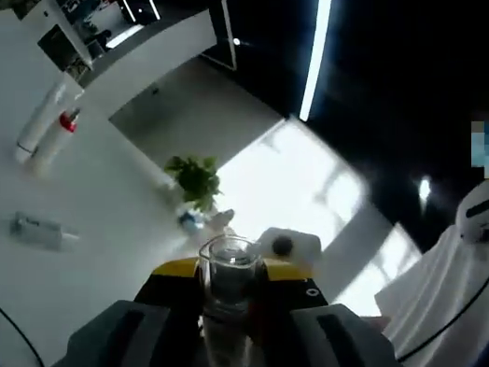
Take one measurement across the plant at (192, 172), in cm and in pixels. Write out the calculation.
Physical size ≈ 29.0 cm
Endpoints: (192, 156), (192, 202)
Size in pixels = 202 - 156 = 46 px
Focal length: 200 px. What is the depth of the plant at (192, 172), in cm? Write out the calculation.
Distance from the camera = focal length × physical size / size in pixels = 200 × 29.0 / 46 = 126.1 cm
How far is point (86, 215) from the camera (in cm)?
33.5
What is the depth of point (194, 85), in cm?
319.9
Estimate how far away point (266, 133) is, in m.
2.796
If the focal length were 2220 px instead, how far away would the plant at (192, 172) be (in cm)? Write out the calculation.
Distance from the camera = focal length × physical size / size in pixels = 2220 × 29.0 / 46 = 1399.6 cm
